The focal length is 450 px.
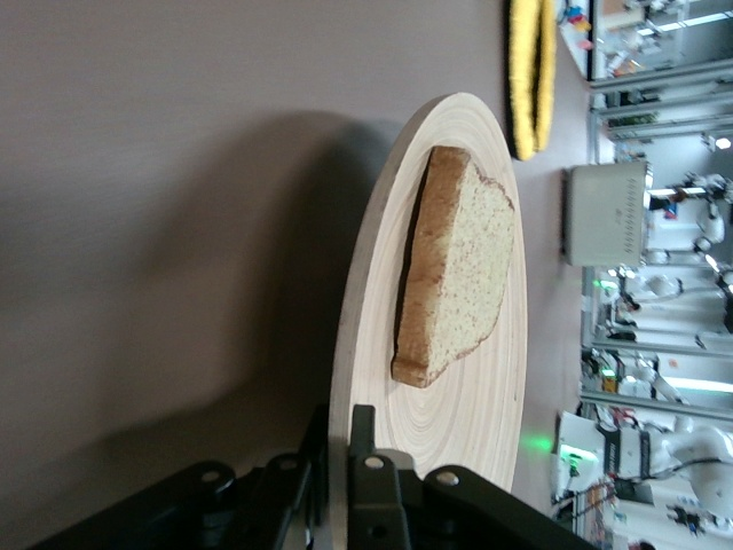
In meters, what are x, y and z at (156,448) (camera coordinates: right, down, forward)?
(-0.073, 0.057, 0.150)

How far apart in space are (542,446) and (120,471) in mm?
979

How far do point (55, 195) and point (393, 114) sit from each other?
21.6 centimetres

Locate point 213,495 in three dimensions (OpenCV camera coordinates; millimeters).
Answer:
(-38, 52, 106)

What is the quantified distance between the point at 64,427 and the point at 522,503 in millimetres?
124

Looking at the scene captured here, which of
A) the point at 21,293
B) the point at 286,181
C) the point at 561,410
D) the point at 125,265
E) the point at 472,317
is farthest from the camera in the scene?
the point at 561,410

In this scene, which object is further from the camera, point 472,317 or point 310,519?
point 472,317

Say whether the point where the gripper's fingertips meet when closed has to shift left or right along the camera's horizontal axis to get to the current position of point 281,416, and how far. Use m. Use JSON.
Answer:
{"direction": "left", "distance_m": 0.031}

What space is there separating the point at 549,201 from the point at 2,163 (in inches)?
35.78

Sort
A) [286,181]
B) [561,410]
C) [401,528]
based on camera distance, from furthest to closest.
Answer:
1. [561,410]
2. [286,181]
3. [401,528]

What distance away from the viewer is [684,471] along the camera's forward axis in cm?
106.6

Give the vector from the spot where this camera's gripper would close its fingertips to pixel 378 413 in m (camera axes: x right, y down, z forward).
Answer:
(0.014, -0.001, 0.041)

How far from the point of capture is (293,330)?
0.21 metres

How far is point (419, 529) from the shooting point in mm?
110

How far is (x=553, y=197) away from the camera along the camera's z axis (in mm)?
950

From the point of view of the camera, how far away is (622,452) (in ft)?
3.55

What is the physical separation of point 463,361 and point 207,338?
0.20 m

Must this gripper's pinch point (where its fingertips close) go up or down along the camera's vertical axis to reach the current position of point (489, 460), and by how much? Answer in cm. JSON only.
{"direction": "down", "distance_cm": 7.7}

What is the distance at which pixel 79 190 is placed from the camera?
126mm

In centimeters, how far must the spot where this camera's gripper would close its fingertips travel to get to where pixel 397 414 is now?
7.4

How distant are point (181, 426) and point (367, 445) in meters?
0.07

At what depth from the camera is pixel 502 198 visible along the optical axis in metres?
0.27

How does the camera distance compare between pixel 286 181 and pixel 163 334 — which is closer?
pixel 163 334

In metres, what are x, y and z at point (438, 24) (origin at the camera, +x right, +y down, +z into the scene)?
(0.054, -0.204, 0.352)

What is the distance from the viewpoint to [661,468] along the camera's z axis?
1.07m

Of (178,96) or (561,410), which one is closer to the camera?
(178,96)

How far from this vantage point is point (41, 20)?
11.7 centimetres
